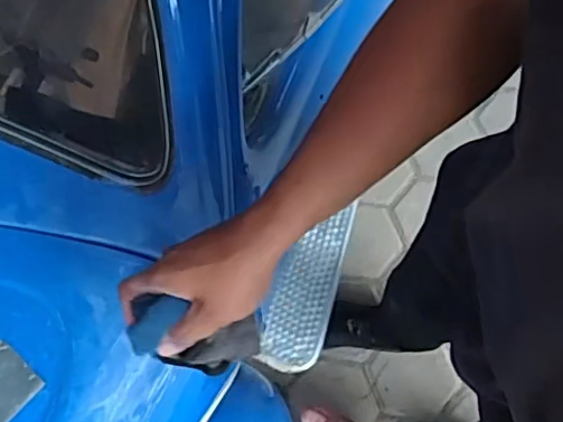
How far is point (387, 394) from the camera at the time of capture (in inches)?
58.64

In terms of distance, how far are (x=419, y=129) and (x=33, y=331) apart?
472 mm

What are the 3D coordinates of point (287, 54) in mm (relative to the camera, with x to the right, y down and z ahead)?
(6, -190, 785)

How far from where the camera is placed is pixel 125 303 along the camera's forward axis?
1.834ft

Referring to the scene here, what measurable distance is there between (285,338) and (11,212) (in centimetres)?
77.4

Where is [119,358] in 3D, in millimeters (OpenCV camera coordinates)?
(-185, 168, 707)

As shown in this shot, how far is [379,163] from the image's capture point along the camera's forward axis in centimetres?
51.4

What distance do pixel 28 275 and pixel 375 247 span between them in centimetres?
104.7

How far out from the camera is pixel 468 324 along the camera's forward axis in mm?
659

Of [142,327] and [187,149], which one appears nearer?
[142,327]

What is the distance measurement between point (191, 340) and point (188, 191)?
0.243 m

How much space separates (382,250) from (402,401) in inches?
14.28

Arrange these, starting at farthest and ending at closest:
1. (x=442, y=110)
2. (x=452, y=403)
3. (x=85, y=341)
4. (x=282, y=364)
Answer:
1. (x=452, y=403)
2. (x=282, y=364)
3. (x=85, y=341)
4. (x=442, y=110)

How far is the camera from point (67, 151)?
715 mm

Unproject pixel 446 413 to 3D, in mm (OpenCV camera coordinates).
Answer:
(378, 470, 1503)

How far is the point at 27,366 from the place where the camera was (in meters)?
0.686

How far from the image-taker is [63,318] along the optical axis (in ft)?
2.289

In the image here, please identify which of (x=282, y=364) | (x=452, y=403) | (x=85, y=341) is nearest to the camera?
(x=85, y=341)

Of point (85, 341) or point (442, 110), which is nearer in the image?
point (442, 110)

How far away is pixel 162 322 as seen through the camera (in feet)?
1.774

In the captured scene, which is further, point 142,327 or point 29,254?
point 29,254

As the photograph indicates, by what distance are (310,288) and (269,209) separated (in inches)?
35.22

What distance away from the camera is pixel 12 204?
704 mm
